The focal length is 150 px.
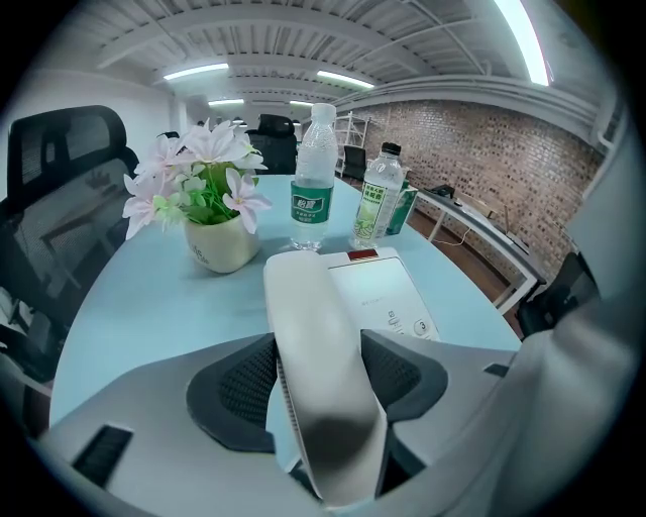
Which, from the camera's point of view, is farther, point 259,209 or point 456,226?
point 456,226

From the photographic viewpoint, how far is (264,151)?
1017 millimetres

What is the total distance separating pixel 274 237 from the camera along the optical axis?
0.307 metres

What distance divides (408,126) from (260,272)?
4465 millimetres

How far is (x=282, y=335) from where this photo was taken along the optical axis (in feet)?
0.284

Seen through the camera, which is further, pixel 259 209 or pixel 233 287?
pixel 233 287

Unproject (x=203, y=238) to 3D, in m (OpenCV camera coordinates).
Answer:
(-0.157, -0.022, 0.174)

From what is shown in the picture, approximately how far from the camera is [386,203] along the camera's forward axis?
233 mm

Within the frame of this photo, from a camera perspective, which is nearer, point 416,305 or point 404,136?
point 416,305

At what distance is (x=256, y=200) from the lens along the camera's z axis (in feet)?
0.581

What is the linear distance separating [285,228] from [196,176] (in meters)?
0.228

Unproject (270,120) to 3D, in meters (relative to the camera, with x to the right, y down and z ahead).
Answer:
(-0.386, -1.029, 0.909)

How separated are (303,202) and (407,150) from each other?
162.95 inches

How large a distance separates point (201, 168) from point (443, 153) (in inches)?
148.51

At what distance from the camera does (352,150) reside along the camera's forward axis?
251.6cm

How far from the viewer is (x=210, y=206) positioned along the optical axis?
147mm

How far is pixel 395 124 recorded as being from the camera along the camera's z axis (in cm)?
295.2

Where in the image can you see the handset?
(313, 343)
